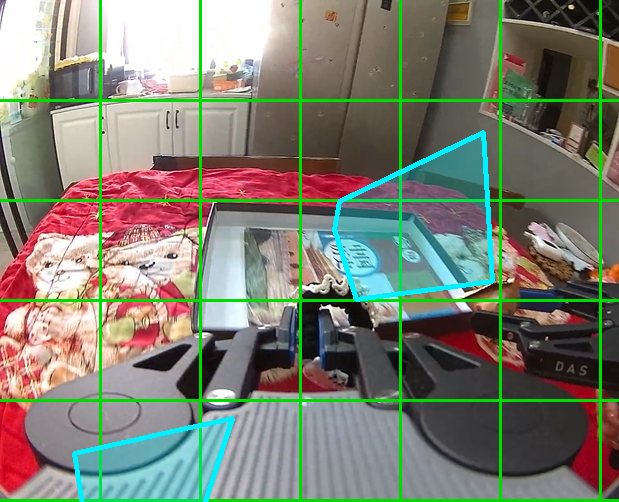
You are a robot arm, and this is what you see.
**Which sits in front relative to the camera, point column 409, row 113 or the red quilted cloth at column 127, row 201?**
the red quilted cloth at column 127, row 201

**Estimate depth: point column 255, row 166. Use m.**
0.670m

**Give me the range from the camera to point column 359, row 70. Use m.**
1.178m

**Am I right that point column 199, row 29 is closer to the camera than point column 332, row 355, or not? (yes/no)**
no

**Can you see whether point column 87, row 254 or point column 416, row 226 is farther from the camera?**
point column 416, row 226

